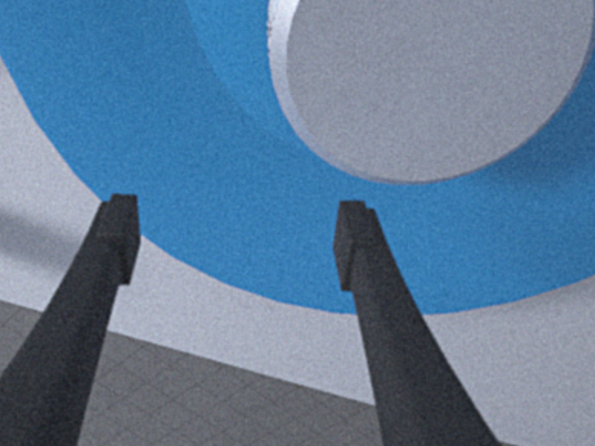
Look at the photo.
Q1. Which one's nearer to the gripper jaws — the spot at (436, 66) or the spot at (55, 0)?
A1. spot at (436, 66)

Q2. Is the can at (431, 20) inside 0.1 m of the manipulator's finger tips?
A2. yes

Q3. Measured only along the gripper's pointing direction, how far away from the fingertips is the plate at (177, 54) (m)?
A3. 0.068

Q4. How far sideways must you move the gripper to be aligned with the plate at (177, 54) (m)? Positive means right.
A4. -0.020

